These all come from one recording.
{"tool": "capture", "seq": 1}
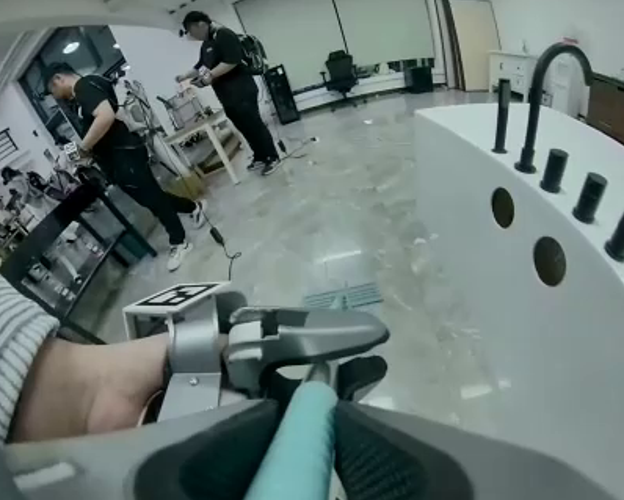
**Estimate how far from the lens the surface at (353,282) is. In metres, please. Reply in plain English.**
It's roughly 1.1 m from the lens.

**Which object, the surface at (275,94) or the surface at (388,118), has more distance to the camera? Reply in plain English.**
The surface at (275,94) is the farther one.

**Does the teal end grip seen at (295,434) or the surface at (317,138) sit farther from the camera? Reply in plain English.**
The surface at (317,138) is further away.

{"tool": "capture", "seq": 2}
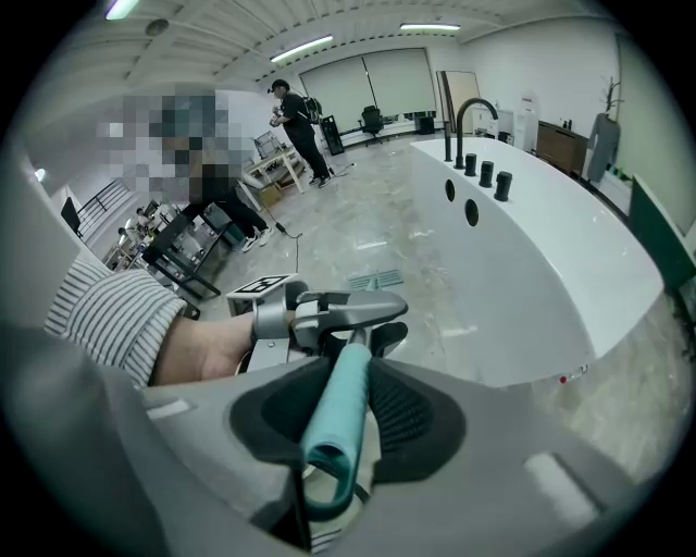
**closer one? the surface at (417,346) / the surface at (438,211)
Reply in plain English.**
It's the surface at (417,346).

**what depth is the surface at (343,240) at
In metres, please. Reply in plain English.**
Depth: 1.4 m.

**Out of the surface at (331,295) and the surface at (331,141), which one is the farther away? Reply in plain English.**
The surface at (331,141), by depth.

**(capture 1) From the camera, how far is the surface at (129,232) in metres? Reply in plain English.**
Somewhere near 1.7 m.

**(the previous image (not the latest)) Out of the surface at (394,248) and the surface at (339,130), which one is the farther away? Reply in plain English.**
Looks like the surface at (339,130).

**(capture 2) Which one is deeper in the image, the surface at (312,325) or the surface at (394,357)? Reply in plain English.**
The surface at (394,357), by depth.

